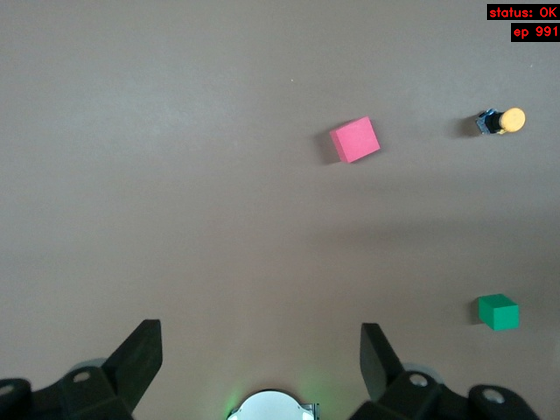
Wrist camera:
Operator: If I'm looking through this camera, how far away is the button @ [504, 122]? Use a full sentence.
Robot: Measured from the camera, the button @ [504, 122] is 21.7 in away.
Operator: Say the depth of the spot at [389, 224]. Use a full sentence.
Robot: The distance from the camera to the spot at [389, 224] is 26.1 in.
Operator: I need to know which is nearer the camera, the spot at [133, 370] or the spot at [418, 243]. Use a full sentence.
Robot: Of the spot at [133, 370] and the spot at [418, 243], the lower depth value goes to the spot at [133, 370].
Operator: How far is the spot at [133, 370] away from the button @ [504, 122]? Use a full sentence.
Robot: The distance separating the spot at [133, 370] and the button @ [504, 122] is roughly 24.9 in.
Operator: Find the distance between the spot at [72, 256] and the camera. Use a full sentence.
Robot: The spot at [72, 256] appears at a camera distance of 26.1 in.
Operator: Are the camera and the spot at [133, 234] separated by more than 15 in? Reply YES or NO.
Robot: YES.
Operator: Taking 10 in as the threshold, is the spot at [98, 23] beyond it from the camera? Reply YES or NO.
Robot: YES.
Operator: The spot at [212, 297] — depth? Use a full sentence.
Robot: Seen from the camera, the spot at [212, 297] lies at a depth of 27.0 in.
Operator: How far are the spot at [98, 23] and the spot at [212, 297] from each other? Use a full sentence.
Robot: The segment joining the spot at [98, 23] and the spot at [212, 297] has a length of 21.2 in.
